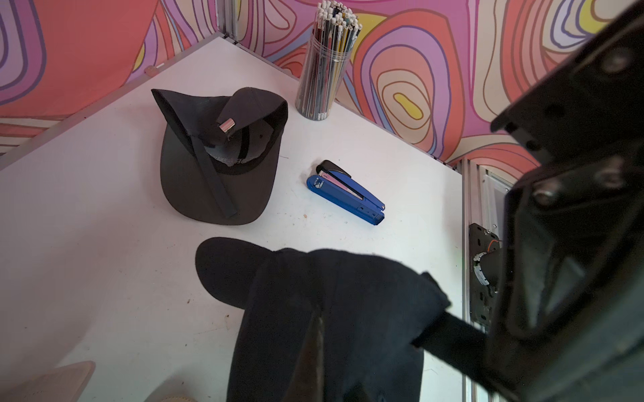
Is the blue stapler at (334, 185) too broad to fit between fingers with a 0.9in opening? Yep.
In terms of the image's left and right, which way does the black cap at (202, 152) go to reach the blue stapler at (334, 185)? right
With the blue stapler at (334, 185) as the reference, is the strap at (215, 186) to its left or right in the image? left
